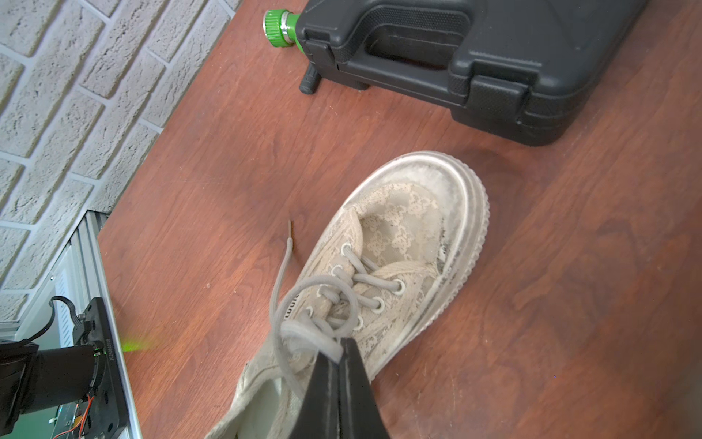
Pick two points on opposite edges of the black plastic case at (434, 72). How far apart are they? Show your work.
Real size ~ 21.6 cm
Edge pixels: (319, 72), (602, 72)
Size in pixels = 602 - 319 = 283 px
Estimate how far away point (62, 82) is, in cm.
39.0
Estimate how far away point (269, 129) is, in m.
0.305
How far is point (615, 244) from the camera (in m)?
0.140
